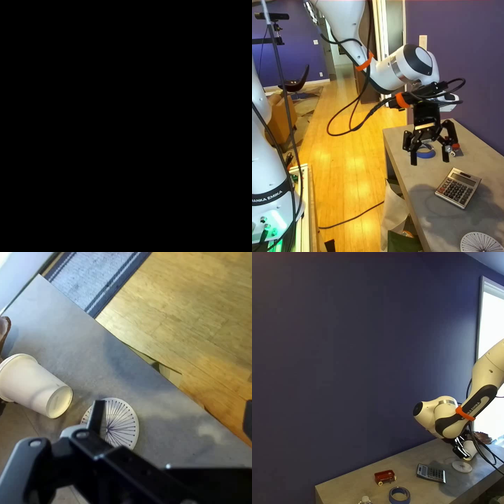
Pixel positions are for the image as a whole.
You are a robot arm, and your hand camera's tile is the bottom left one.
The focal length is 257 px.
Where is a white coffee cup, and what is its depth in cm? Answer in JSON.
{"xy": [32, 387], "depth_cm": 40.5}
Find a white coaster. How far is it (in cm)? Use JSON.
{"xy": [123, 423], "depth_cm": 37.9}
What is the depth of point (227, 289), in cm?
127.3
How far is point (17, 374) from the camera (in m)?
0.416
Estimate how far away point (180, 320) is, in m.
1.345
